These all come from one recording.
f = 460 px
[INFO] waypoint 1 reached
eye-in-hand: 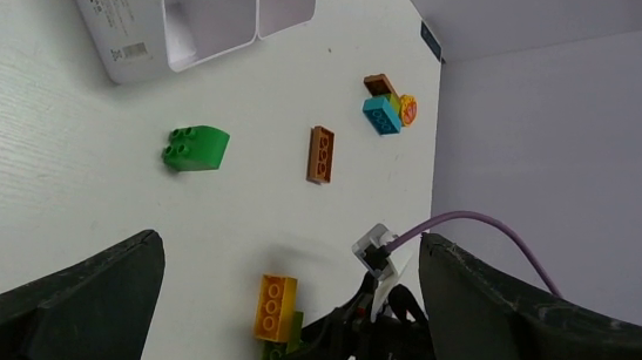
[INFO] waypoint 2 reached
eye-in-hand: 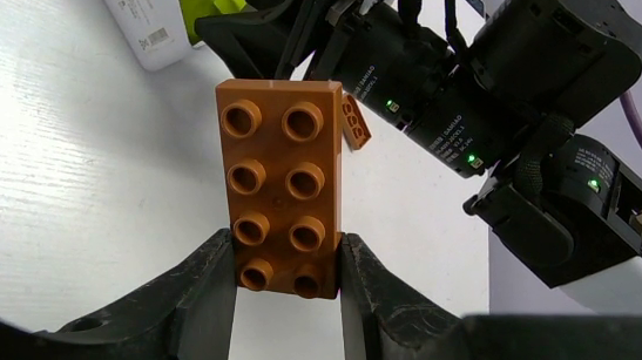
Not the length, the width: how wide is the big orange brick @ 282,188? From the image, the width of the big orange brick @ 282,188 is estimated at 1.2 inches.
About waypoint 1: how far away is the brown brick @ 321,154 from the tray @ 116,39 The real-world distance between the tray @ 116,39 and the brown brick @ 321,154 is approximately 11.2 inches.
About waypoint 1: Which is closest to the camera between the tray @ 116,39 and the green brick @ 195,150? Measured from the camera, the closer of the tray @ 116,39 and the green brick @ 195,150 is the tray.
